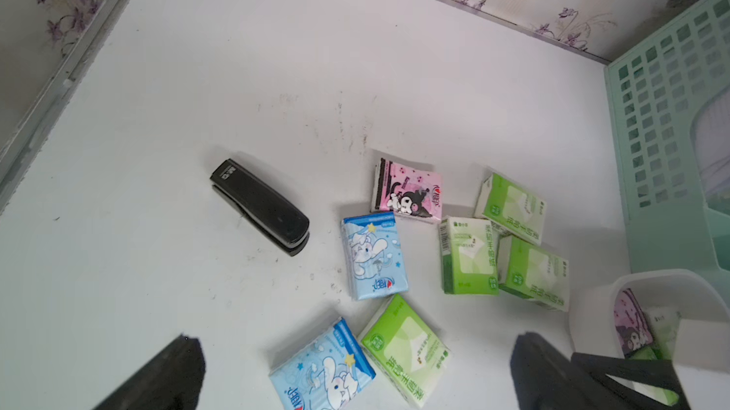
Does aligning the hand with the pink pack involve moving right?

Yes

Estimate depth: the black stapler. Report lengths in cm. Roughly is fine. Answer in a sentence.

The black stapler sits 29cm from the camera.

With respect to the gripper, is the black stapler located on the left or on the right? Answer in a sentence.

To grasp the black stapler, the jaws have to slide left.

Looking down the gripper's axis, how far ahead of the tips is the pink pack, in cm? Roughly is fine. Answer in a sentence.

Only counting the approach direction, the pink pack is forward of the fingertip plane by 24cm.

